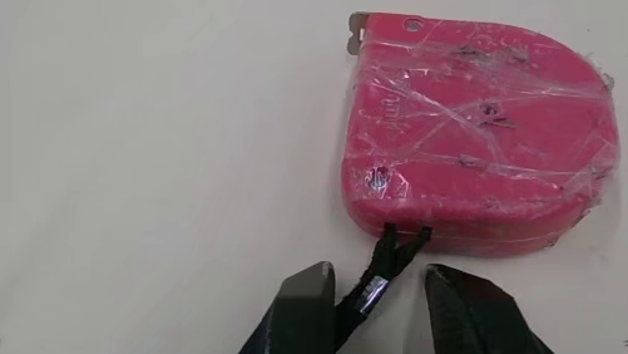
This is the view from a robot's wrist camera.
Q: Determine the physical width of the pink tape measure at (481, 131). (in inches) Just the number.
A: 2
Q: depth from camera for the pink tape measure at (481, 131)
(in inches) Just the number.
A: 4
